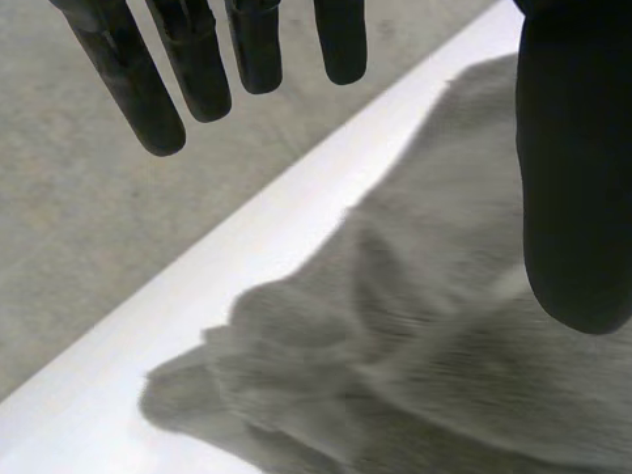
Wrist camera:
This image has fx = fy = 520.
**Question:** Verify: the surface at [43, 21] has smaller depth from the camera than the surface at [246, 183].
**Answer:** yes

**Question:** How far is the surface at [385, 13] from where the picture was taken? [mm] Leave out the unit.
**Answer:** 739

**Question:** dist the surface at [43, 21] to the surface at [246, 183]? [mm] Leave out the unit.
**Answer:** 300

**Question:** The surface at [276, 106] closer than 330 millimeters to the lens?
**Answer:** no

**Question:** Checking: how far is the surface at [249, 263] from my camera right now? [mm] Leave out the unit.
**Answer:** 577

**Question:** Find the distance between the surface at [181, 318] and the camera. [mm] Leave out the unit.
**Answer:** 568

